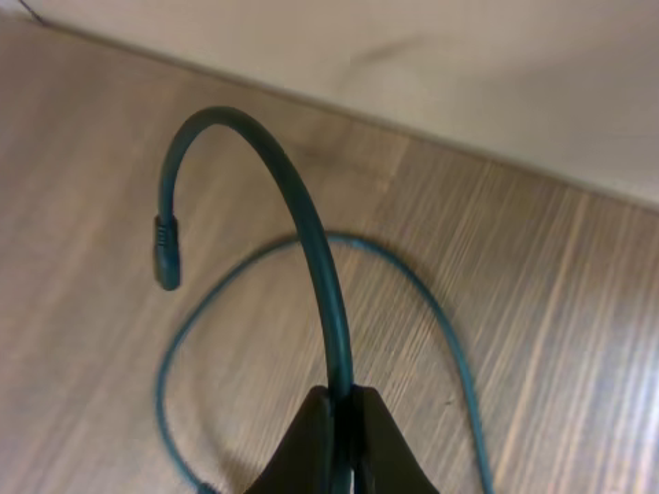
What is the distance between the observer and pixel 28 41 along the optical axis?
1.292 ft

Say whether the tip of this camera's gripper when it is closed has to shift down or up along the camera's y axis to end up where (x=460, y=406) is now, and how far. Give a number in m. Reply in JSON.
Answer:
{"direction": "down", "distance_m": 0.061}

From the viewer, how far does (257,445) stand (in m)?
0.277

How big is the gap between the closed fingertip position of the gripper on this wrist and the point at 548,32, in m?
0.172

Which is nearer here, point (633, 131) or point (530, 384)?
point (633, 131)

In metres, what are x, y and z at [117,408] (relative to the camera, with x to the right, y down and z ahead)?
(-0.140, 0.107, 0.297)

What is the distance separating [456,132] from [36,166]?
32.3 cm

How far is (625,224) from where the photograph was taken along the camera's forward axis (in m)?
0.273

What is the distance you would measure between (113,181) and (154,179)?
1.32 inches

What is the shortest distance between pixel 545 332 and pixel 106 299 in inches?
11.57

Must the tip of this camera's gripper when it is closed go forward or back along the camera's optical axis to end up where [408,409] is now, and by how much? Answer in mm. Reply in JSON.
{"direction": "forward", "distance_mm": 172}

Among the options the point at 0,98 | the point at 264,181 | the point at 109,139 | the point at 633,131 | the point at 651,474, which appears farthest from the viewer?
the point at 0,98

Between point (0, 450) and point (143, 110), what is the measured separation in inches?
10.24

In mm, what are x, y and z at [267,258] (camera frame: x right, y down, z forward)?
(-42, 8, 307)

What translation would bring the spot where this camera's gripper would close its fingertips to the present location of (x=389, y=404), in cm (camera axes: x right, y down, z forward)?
(3.3, 6.1, 17.5)

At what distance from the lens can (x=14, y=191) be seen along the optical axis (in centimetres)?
35.6

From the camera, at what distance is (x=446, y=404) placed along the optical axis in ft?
0.867

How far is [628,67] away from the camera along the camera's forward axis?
179 mm

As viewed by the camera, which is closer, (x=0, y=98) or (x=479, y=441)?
(x=479, y=441)

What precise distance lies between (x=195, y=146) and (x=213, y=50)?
0.070m

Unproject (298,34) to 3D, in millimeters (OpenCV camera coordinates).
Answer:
(-18, -123, 257)

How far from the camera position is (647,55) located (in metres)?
0.171

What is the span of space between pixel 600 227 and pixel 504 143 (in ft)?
0.267

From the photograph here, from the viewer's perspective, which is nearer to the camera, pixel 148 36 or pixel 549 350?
pixel 549 350

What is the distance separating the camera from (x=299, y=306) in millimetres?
294

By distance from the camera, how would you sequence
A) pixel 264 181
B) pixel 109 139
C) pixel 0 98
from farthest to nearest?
pixel 0 98 > pixel 109 139 > pixel 264 181

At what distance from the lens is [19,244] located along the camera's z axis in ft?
1.123
